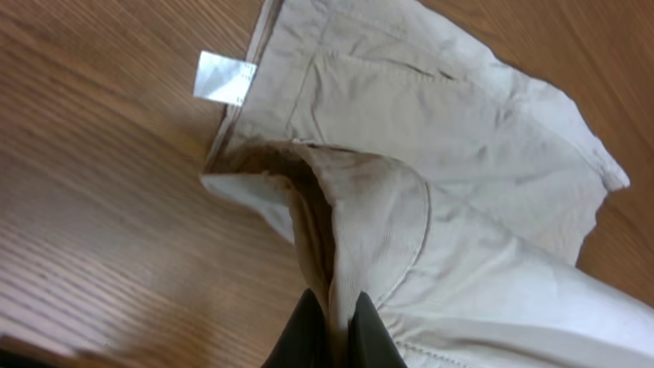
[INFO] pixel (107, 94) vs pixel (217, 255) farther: pixel (217, 255)
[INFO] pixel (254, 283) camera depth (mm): 336
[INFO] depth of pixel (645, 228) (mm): 555
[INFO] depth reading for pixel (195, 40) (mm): 285
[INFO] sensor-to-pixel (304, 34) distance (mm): 314
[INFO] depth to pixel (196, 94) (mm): 292
